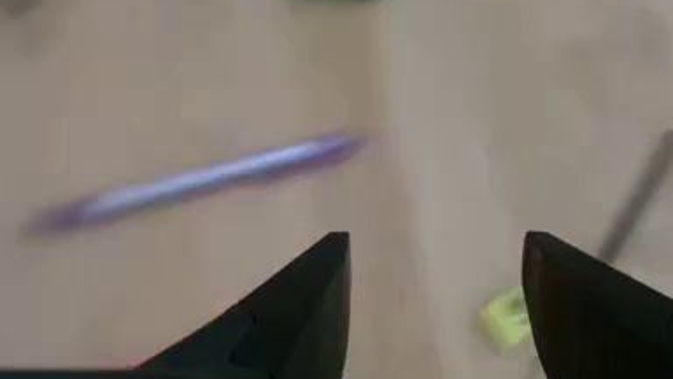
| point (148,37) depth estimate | 26 cm |
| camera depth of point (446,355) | 24 cm |
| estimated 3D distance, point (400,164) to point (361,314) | 7 cm |
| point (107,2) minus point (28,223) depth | 4 cm |
